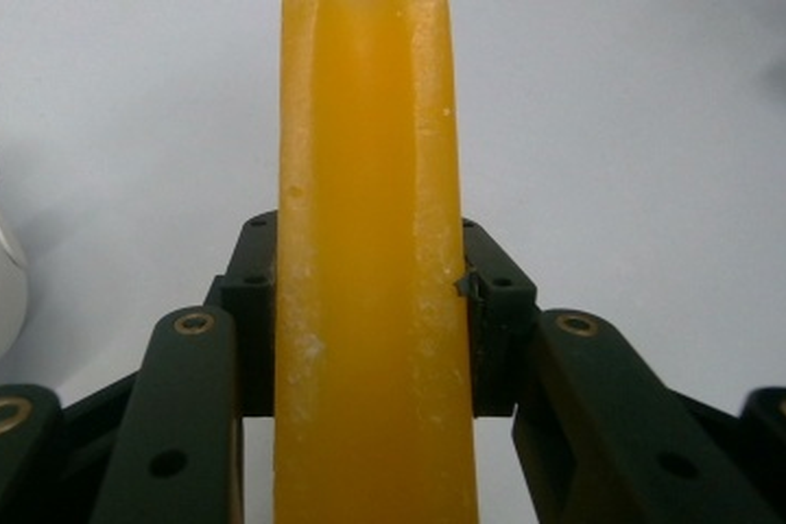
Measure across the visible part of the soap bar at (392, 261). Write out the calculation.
True span ~ 3.2 cm
Endpoints: (278, 261), (461, 261)
Apparent span = 461 - 278 = 183 px
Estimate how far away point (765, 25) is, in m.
0.287
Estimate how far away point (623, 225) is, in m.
0.237
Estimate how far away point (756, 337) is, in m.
0.224
